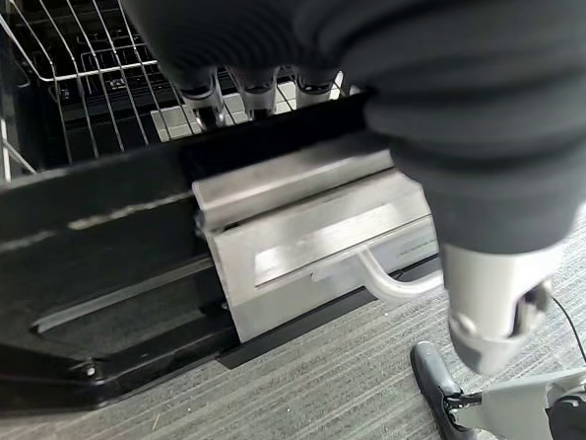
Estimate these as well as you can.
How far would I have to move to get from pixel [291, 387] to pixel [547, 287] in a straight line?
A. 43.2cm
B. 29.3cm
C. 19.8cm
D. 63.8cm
D

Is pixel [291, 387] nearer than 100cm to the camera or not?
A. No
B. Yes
B

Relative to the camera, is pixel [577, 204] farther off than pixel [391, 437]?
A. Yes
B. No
B

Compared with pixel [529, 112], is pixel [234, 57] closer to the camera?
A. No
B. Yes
A

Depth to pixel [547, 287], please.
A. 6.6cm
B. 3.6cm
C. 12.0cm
A

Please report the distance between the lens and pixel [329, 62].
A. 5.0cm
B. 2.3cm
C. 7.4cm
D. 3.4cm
C

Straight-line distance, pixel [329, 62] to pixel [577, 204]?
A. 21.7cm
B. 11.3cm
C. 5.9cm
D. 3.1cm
C

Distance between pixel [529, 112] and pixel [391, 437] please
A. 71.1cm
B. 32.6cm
A

